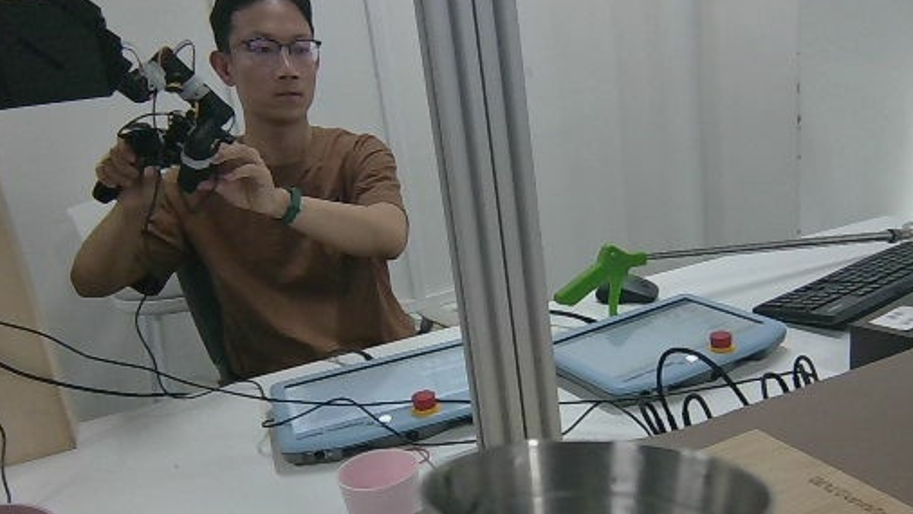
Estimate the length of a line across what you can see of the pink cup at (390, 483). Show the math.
True size ≈ 6.6 cm
Opposite edges: (346, 500), (417, 474)
Apparent size = √((417 − 346)² + (500 − 474)²) = 76 px
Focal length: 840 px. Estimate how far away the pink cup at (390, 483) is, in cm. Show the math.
Depth = focal length × true size / apparent size = 840 × 6.6 / 76 = 72.9 cm
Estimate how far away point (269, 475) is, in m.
0.958
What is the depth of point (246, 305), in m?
1.578
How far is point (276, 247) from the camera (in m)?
1.564
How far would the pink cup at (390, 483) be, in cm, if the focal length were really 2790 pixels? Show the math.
Depth = focal length × true size / apparent size = 2790 × 6.6 / 76 = 242.3 cm
